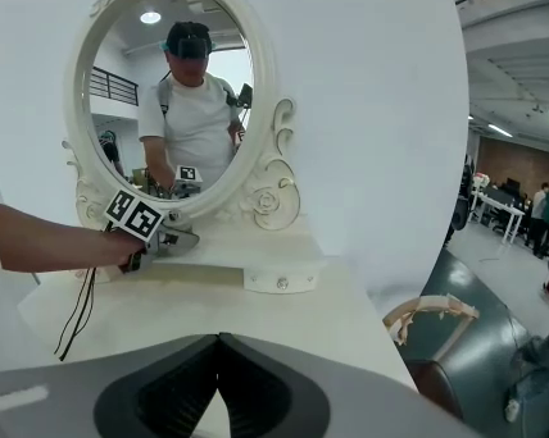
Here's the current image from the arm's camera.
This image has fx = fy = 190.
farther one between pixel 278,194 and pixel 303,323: pixel 278,194
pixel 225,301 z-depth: 41cm
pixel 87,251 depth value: 21cm
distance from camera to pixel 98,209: 42cm
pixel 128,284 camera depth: 41cm
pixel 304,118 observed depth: 45cm
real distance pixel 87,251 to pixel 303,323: 43cm
